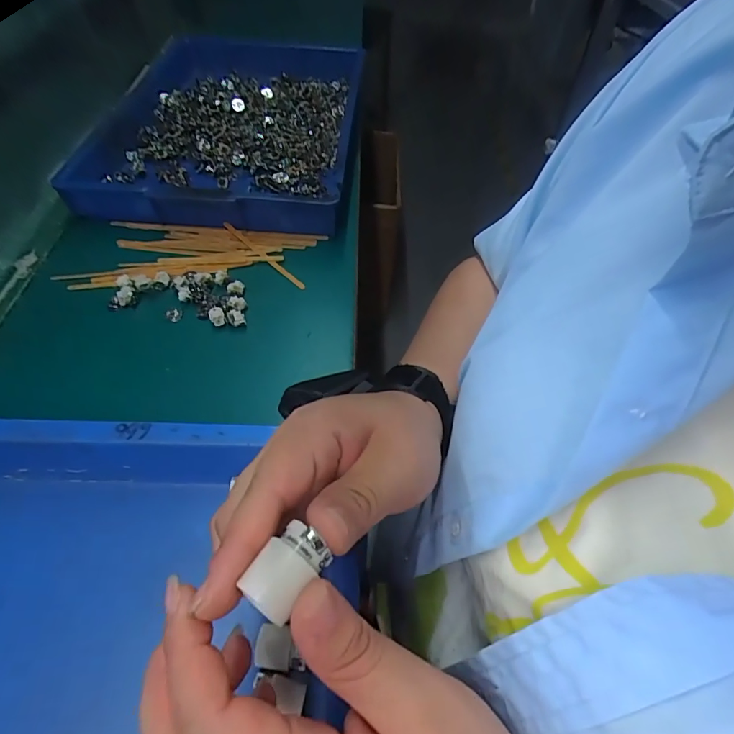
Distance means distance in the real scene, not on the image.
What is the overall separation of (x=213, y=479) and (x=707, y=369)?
0.900ft

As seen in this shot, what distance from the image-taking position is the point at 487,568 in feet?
0.608

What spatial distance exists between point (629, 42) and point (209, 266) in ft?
6.675

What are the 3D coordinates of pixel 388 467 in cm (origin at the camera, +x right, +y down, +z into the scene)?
(0.8, 4.0, 18.0)

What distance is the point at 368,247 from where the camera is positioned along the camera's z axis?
1307mm

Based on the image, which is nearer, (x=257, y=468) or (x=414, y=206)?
(x=257, y=468)

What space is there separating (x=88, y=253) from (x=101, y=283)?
0.048 metres

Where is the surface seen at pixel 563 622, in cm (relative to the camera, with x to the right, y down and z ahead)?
(6.4, 8.3, 14.6)

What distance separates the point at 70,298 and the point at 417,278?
3.970 feet

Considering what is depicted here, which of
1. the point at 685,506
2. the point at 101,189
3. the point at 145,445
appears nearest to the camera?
the point at 685,506

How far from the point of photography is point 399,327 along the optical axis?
5.013ft

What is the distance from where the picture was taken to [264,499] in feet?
0.512

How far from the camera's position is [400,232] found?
1.353 metres

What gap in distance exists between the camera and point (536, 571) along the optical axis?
16.6 cm

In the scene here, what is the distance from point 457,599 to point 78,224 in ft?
1.652

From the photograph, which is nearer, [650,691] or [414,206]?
[650,691]

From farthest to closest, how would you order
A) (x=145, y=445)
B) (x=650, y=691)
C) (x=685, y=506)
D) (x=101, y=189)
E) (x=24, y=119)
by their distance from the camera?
(x=24, y=119) > (x=101, y=189) > (x=145, y=445) > (x=685, y=506) > (x=650, y=691)

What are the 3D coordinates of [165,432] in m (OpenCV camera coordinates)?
(-0.129, 0.042, 0.288)

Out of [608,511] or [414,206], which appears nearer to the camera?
[608,511]

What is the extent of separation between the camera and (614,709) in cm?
13.2

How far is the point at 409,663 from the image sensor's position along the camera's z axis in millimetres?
144

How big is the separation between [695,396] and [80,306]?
17.91 inches

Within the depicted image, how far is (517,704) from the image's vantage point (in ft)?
0.524
